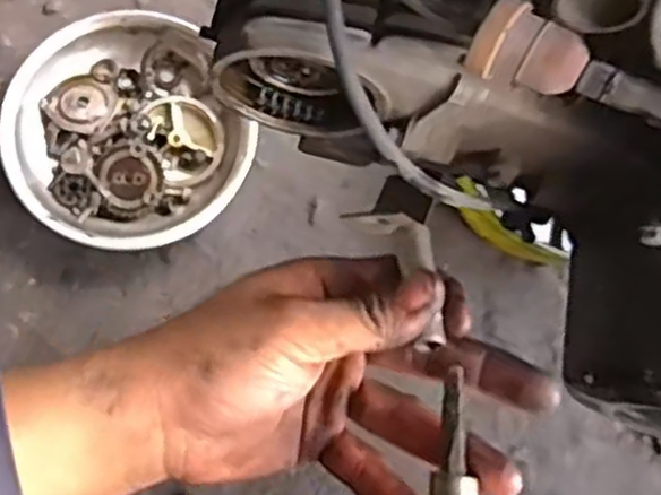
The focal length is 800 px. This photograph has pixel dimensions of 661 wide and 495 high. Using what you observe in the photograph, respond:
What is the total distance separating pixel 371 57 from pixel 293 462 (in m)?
0.17

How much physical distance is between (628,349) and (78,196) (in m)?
0.43

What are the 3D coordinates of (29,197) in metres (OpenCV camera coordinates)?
(-0.248, -0.040, 0.622)

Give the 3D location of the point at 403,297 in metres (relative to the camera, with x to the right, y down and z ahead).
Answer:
(0.023, 0.017, 0.311)

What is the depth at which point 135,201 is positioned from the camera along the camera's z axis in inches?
25.73

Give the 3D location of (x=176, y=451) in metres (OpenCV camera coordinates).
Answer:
(-0.061, 0.078, 0.310)

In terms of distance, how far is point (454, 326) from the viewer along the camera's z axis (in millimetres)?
321

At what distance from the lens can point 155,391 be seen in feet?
0.98

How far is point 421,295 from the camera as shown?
0.31 meters

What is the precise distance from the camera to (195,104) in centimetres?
68.4

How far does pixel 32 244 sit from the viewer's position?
2.099ft

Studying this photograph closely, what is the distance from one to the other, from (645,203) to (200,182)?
1.282 ft

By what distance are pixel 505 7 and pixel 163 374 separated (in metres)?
0.18

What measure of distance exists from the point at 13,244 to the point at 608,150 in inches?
18.31

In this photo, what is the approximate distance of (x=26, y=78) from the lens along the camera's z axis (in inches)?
25.33

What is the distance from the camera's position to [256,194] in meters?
0.70

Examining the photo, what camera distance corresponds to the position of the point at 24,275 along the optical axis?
2.086 feet
